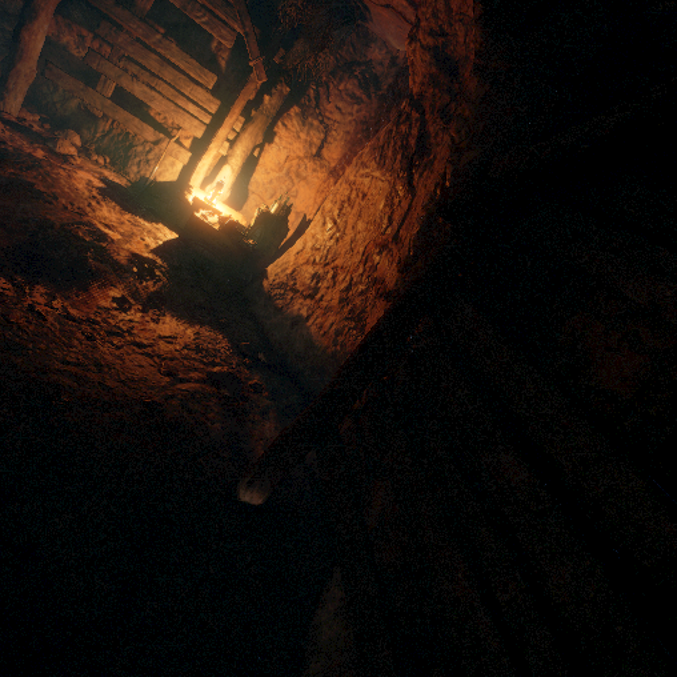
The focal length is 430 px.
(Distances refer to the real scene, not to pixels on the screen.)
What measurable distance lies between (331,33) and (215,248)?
3.83 m

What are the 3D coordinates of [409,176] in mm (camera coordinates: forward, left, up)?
(4546, -760, 1777)

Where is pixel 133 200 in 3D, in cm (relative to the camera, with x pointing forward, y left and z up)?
(642, 324, 221)

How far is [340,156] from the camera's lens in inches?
303

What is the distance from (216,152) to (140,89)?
59.8 inches

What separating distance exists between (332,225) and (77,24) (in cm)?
559

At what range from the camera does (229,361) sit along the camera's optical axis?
16.6 ft

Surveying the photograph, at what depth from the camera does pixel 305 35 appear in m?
6.17

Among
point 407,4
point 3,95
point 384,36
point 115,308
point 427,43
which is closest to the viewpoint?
point 115,308

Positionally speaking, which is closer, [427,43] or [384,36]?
[427,43]

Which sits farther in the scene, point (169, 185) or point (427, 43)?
point (169, 185)

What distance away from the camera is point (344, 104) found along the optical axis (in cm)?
771

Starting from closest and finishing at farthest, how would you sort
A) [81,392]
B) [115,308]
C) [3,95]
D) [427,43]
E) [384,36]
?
[81,392] < [115,308] < [427,43] < [3,95] < [384,36]

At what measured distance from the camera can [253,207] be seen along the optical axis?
8.69 m

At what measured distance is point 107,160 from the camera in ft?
23.8

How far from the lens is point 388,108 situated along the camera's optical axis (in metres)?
6.99

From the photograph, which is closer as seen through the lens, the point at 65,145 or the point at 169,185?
the point at 65,145

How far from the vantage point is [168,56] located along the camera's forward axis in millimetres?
6453

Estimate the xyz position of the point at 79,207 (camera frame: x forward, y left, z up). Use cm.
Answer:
(531, 342, 175)

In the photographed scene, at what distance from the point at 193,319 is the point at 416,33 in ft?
14.1

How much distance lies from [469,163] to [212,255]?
4.48 m

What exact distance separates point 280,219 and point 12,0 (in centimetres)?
537

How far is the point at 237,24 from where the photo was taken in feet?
21.0
